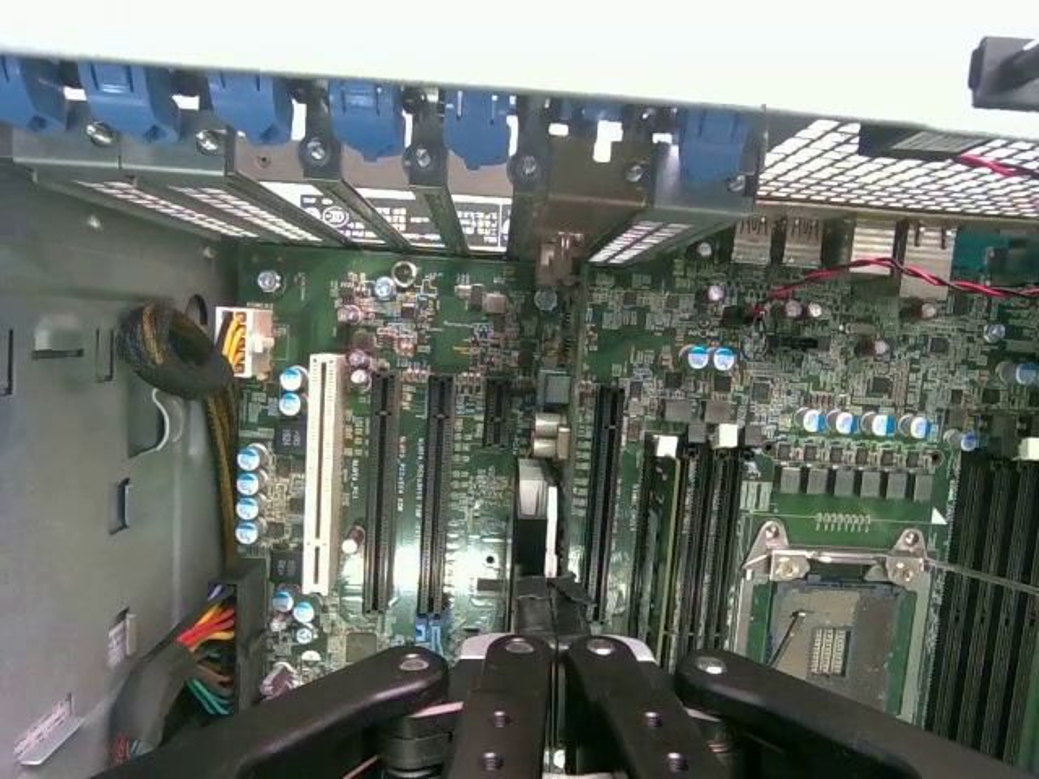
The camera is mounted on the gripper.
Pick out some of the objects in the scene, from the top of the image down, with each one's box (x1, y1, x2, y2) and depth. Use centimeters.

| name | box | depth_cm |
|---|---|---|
| blue plastic clip | [78, 63, 180, 143] | 10.7 |
| blue plastic clip | [208, 71, 294, 146] | 10.9 |
| blue plastic clip | [328, 80, 404, 162] | 10.9 |
| blue plastic clip | [443, 91, 511, 170] | 11.2 |
| blue plastic clip | [679, 109, 748, 185] | 11.0 |
| green motherboard | [239, 247, 1039, 724] | 23.8 |
| silver blue capacitor | [687, 346, 711, 370] | 22.8 |
| silver blue capacitor | [711, 347, 737, 372] | 22.8 |
| white expansion slot | [302, 354, 346, 596] | 22.0 |
| black memory slot | [362, 372, 399, 613] | 23.5 |
| black memory slot | [417, 375, 455, 617] | 23.2 |
| black expansion slot | [482, 377, 511, 448] | 23.3 |
| black memory slot | [583, 386, 625, 620] | 23.3 |
| silver blue capacitor | [898, 414, 930, 440] | 23.4 |
| silver blue capacitor | [235, 443, 269, 472] | 22.8 |
| black expansion slot | [925, 453, 1039, 763] | 25.0 |
| silver blue capacitor | [235, 469, 268, 497] | 22.8 |
| silver blue capacitor | [235, 519, 266, 545] | 22.9 |
| multicolored wire bundle | [177, 600, 235, 716] | 20.7 |

